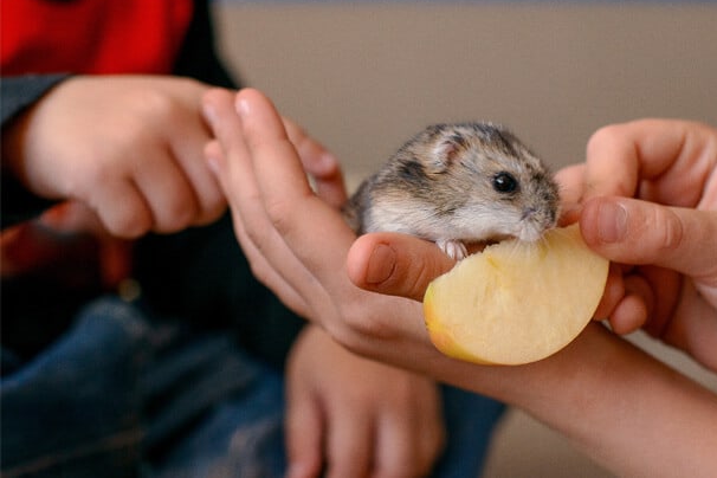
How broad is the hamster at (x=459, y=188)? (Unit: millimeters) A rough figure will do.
47 millimetres
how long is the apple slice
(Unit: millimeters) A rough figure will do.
62 millimetres
